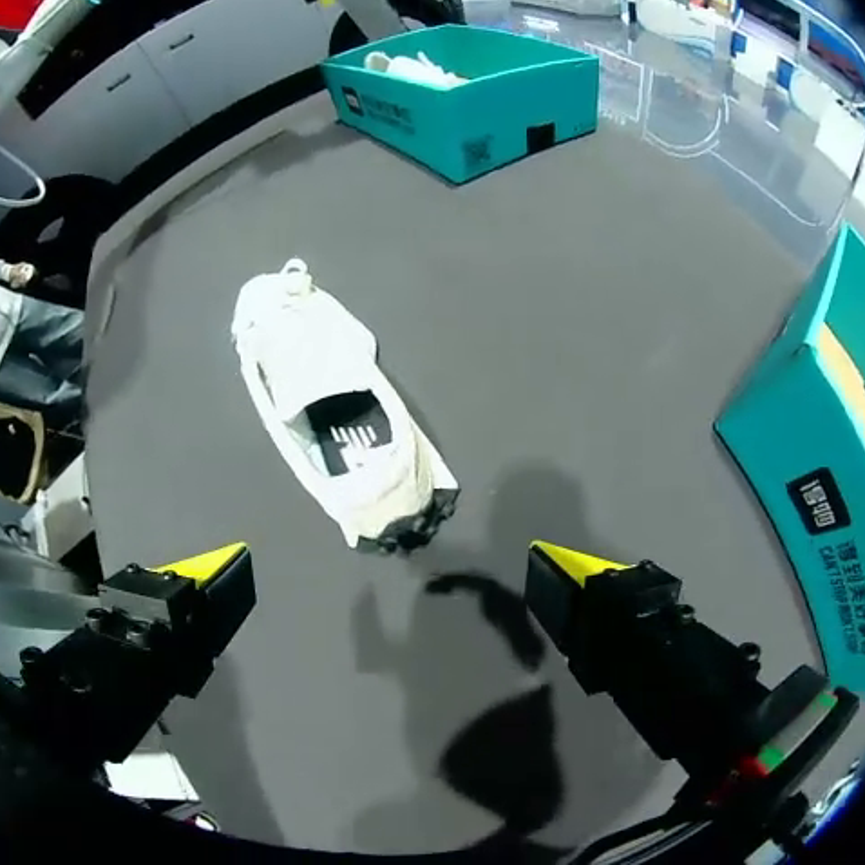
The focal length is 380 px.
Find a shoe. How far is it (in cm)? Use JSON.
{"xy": [341, 433], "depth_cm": 28.3}
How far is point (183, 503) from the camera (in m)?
0.338
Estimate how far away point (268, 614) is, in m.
0.278
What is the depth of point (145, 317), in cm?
47.5
